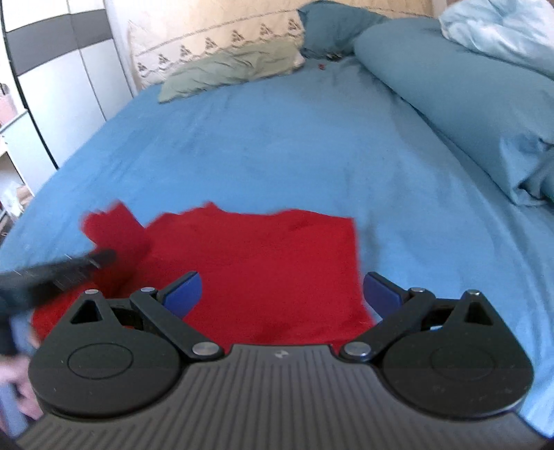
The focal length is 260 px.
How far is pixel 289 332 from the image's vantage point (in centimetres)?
22.5

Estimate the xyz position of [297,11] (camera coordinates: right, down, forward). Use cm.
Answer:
(8.2, -107.8, 101.1)

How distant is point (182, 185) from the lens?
1.480 feet

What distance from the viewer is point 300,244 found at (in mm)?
302

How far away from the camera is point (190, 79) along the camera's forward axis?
93.8 centimetres

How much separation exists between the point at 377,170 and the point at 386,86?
0.482 meters

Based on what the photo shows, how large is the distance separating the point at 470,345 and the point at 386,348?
24 millimetres

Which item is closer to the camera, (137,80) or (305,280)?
(305,280)

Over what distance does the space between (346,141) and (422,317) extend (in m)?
0.445

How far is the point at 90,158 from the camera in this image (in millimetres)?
674

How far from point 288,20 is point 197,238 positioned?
1.284m

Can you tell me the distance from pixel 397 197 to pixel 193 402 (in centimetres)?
35.3

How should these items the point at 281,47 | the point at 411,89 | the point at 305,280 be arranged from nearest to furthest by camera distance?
the point at 305,280
the point at 411,89
the point at 281,47

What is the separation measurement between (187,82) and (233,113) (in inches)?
18.05

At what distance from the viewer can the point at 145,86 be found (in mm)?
1254

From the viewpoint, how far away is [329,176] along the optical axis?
0.396 meters

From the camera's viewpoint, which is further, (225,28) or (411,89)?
(225,28)

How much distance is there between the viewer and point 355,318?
22.5 cm

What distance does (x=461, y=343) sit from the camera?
0.168 feet

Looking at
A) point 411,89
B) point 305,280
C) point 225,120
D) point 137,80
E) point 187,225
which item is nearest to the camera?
point 305,280

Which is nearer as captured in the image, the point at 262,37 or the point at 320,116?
the point at 320,116

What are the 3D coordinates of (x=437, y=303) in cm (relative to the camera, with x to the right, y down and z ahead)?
(5.7, 3.1, 7.9)

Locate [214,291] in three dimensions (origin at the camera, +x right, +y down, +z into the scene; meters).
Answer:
(-0.073, 0.078, 0.271)
